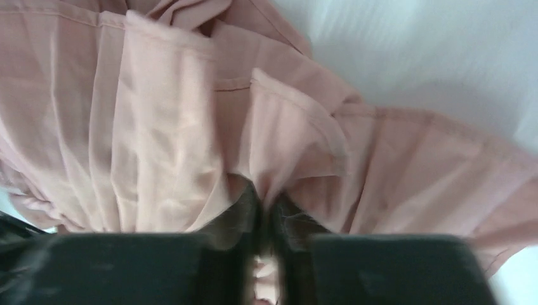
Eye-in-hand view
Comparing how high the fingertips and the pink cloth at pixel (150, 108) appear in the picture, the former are lower.
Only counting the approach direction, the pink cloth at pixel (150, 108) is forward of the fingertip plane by 1.3 in.
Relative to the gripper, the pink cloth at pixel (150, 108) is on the left.
